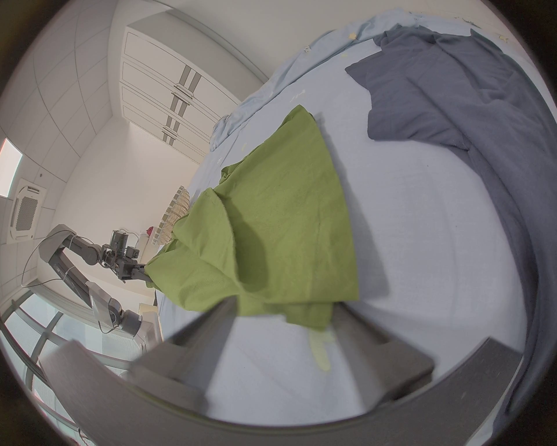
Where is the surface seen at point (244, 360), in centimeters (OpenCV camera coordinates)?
(-3.0, 12.2, 10.3)

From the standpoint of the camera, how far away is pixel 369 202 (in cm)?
9.5

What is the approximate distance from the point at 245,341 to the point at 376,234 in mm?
138

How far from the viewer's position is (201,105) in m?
1.15

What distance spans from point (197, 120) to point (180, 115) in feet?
0.83

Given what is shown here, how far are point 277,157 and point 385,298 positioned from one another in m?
0.19

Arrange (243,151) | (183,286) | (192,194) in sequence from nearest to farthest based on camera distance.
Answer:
(183,286), (243,151), (192,194)

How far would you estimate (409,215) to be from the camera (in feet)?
0.24

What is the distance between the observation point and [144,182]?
203.2 cm

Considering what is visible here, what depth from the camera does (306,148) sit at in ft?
0.53

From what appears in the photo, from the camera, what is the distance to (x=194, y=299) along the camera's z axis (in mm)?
182

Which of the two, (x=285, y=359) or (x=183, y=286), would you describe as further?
(x=183, y=286)

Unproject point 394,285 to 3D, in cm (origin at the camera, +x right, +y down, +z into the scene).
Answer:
(6.3, 3.3, 6.5)

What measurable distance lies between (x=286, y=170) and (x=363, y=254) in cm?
12.4

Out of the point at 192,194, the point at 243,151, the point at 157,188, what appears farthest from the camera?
the point at 157,188

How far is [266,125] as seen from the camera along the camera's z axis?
1.157ft

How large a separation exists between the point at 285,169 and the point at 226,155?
0.43 metres

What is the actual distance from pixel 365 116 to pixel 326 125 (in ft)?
0.17

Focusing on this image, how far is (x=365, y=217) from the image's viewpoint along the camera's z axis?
0.09 m

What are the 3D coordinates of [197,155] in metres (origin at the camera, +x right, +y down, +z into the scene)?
(-1.203, -1.019, 1.971)

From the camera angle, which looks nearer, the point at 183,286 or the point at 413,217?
the point at 413,217

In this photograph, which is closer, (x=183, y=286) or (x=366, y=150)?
(x=366, y=150)

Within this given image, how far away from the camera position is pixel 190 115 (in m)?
1.28
